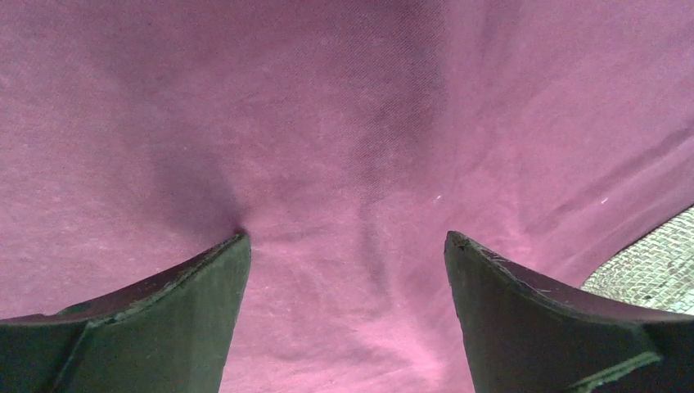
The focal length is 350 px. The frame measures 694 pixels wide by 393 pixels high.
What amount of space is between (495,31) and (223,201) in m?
0.13

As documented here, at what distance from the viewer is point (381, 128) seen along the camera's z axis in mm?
147

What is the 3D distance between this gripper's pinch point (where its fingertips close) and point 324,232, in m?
0.02

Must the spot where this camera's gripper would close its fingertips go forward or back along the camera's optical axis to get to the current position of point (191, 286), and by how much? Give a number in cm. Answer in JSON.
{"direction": "back", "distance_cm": 5.3}

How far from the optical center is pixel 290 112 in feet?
0.42

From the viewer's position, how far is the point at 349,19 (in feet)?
0.39

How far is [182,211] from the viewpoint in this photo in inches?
5.17

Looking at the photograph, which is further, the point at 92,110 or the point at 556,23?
the point at 556,23

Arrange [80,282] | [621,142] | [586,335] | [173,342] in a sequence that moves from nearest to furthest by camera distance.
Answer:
[586,335], [173,342], [80,282], [621,142]

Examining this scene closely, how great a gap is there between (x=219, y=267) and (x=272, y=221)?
0.04 meters

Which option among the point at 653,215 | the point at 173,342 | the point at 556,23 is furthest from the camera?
the point at 653,215

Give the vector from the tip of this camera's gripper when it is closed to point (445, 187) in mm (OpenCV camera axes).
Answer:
(52, -23, 32)

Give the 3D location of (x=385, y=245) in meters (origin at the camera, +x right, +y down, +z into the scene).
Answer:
(0.020, 0.025, 0.187)

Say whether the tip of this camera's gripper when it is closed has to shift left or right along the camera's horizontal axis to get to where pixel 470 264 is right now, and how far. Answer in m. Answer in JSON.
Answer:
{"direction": "right", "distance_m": 0.042}

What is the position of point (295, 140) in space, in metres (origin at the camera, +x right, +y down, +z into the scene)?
(-0.020, -0.022, 0.134)

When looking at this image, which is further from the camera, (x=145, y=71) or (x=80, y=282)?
(x=80, y=282)

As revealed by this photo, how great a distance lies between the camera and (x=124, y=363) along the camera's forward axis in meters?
0.07

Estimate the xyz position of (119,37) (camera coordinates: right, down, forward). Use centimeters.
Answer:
(-6.3, -4.4, 9.6)

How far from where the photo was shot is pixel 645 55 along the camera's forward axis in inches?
7.46

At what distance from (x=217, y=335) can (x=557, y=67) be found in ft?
0.62

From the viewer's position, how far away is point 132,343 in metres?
0.07

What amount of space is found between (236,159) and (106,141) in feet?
0.13

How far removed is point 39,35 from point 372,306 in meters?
0.19

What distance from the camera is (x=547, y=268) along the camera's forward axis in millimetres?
281

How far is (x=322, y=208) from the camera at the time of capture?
0.16 m

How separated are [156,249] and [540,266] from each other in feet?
0.88

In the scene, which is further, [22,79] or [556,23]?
[556,23]
